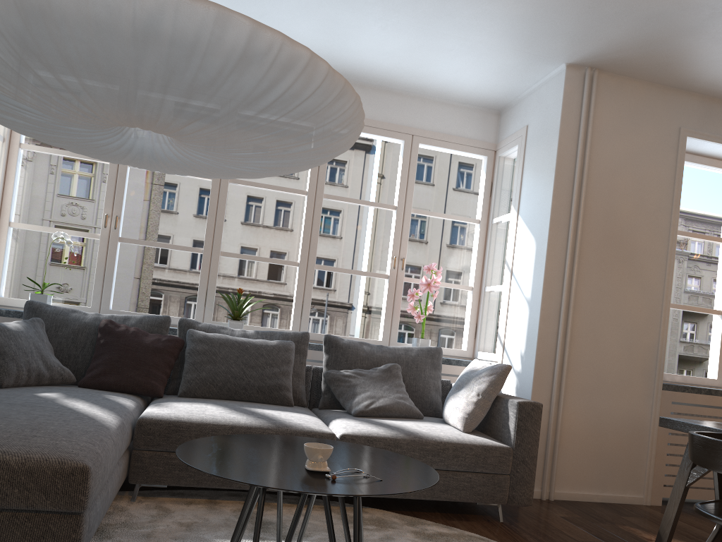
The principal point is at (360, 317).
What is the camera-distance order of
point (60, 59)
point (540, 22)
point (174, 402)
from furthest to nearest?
point (540, 22) → point (174, 402) → point (60, 59)

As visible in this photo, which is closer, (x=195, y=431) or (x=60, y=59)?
(x=60, y=59)

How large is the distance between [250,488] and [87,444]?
0.60m

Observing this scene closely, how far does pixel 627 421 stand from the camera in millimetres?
4114

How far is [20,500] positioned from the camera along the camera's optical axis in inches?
73.2

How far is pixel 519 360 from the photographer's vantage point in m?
4.16

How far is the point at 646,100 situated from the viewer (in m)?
4.16

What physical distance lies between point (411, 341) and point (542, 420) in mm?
50464

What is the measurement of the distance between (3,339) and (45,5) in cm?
222

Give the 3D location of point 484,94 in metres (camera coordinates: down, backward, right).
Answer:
(-1.66, -4.64, 0.92)

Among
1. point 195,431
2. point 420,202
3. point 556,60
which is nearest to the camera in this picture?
point 195,431

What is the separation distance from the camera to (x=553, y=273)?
3998mm

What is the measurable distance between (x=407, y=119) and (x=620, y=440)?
2769 mm

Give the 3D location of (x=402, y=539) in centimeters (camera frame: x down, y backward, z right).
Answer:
(99, -278, 19)

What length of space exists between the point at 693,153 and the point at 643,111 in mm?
673

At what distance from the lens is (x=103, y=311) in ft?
14.0

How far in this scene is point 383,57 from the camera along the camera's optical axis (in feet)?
13.9

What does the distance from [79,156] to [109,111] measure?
278 cm

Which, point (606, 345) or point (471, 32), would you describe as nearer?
point (471, 32)

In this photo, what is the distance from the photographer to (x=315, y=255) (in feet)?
15.1

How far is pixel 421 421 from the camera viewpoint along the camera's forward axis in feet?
11.9

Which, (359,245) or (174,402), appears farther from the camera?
(359,245)

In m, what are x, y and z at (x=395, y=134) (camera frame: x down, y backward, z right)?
(-1.40, -4.75, 0.27)
